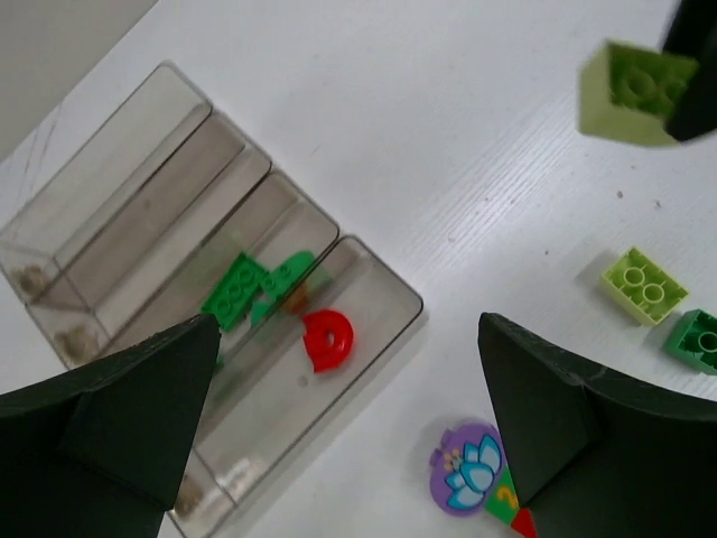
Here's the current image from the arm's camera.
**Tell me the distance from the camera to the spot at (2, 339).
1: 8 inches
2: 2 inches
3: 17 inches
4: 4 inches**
3

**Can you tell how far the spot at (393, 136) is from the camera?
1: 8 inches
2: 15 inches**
2

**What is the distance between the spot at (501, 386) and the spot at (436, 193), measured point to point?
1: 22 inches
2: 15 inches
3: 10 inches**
3

